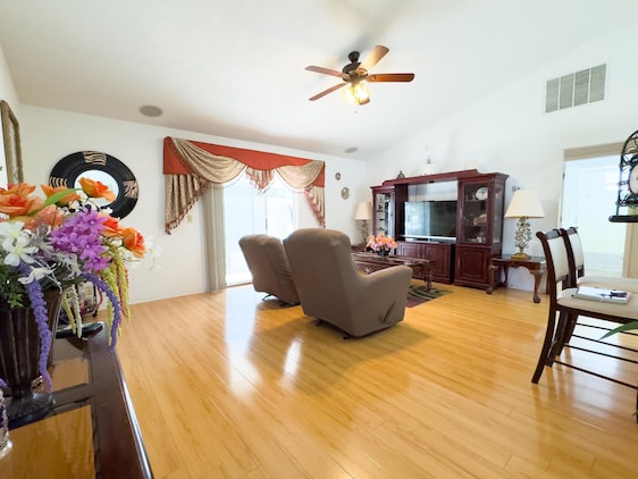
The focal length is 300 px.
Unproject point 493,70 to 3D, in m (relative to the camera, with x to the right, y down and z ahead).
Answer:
(2.25, -2.18, 3.96)

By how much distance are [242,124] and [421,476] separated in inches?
166

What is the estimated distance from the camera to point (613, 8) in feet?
10.4

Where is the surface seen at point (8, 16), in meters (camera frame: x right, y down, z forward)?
(-2.33, -1.67, 2.17)

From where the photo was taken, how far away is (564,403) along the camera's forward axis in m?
1.77

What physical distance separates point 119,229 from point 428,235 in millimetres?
4947

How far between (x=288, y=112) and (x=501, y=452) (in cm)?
405

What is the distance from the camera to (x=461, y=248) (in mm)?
4512

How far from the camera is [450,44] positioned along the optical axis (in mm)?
3306

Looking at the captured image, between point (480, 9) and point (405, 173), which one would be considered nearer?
point (480, 9)

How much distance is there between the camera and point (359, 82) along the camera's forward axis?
289cm

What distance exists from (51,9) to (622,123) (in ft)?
18.5

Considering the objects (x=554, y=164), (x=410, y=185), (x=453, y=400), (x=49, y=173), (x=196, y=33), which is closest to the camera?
(x=453, y=400)

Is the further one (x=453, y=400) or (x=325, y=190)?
(x=325, y=190)

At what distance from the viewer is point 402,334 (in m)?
2.76

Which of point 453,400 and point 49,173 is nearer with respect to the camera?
point 453,400

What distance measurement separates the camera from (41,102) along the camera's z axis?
123 inches

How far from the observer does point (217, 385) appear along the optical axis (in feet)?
6.34

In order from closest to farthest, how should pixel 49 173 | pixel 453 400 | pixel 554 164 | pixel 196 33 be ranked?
pixel 453 400 < pixel 196 33 < pixel 49 173 < pixel 554 164

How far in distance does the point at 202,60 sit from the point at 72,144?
1.88m

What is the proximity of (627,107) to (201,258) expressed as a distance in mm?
5577

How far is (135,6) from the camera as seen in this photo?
2.28 m

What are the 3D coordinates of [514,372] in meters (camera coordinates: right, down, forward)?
(1.37, 0.94, 2.10)
